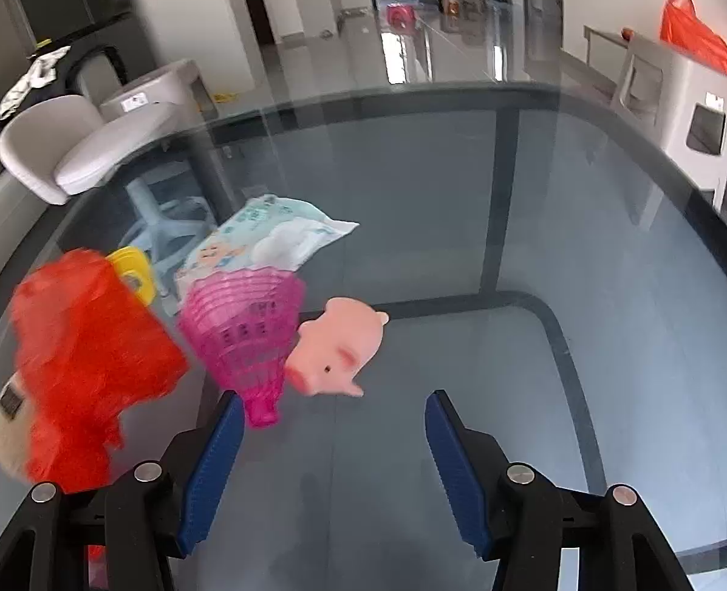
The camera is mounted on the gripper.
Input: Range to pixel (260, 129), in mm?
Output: 422 millimeters
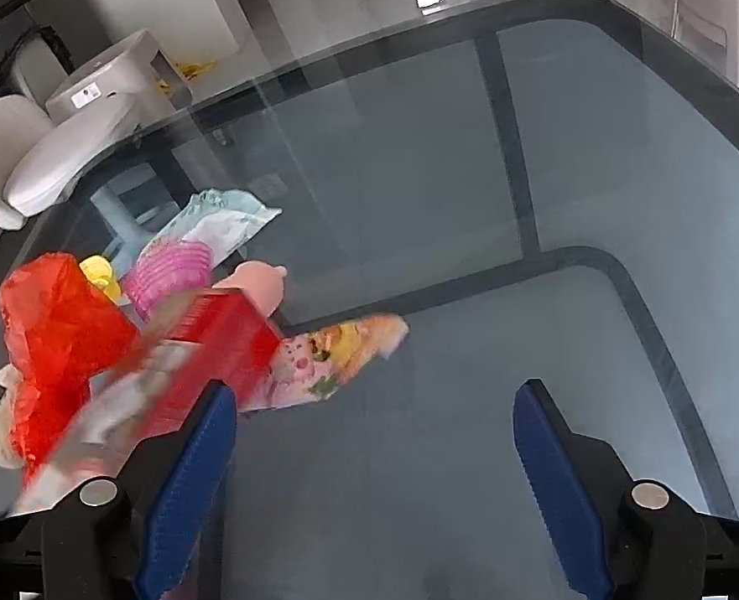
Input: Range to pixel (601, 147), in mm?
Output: 310 millimeters
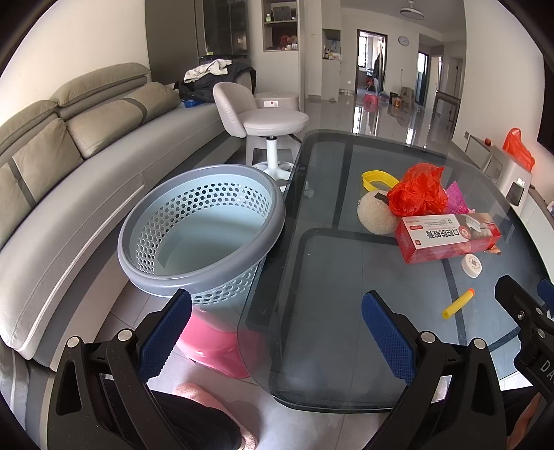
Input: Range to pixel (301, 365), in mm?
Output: 167 millimeters
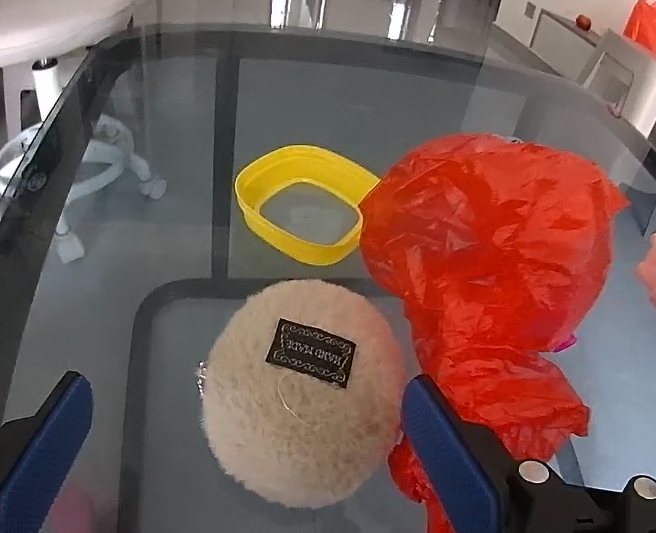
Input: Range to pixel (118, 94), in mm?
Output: 305 millimeters
